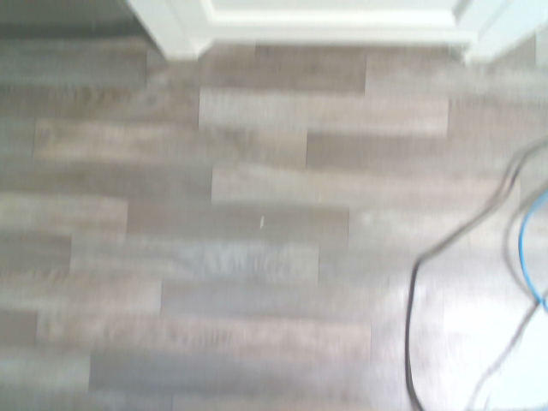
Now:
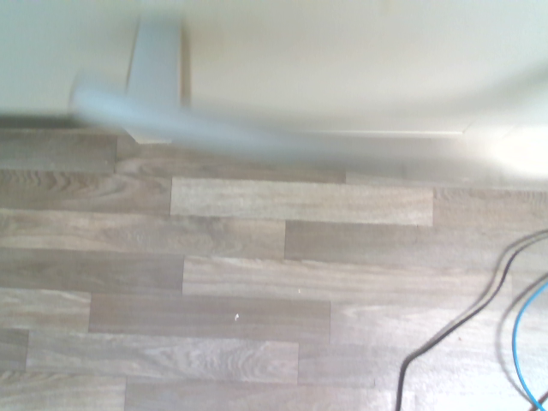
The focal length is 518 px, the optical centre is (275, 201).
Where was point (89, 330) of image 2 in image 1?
[127, 236]
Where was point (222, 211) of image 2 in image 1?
[247, 123]
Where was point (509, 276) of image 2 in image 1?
[517, 181]
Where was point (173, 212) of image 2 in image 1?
[201, 124]
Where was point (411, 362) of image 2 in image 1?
[423, 262]
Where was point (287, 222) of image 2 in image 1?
[308, 133]
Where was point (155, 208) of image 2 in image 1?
[184, 121]
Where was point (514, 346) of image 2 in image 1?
[520, 246]
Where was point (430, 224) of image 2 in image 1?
[444, 134]
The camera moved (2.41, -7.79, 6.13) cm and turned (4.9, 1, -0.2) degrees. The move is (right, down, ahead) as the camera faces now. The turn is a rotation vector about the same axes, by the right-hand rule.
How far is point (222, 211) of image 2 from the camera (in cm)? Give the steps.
Match in image 1: (247, 123)
Lens distortion: small
With the camera's turn undone = (247, 123) rotated by (-4.9, -1, 0.2) degrees = (238, 168)
Disparity in y = 168 - 211 = -43 px
Pixels from centre = 168 - 201 = -33 px
Depth = (focal length * move down - pixels from centre * move ahead) / disparity = (518 * (-7.79) - (-33) * 6.13) / (-43) = (-4035.22 - (-202.29)) / (-43) = -3832.93 / (-43) = 89.1 cm
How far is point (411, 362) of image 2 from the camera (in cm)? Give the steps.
Match in image 1: (423, 262)
Lens distortion: small
With the camera's turn undone = (423, 262) rotated by (-4.9, -1, 0.2) degrees = (415, 308)
Disparity in y = 308 - 362 = -54 px
Pixels from centre = 308 - 201 = 107 px
Depth = (focal length * move down - pixels from centre * move ahead) / disparity = (518 * (-7.79) - 107 * 6.13) / (-54) = (-4035.22 - 655.91) / (-54) = -4691.13 / (-54) = 86.9 cm
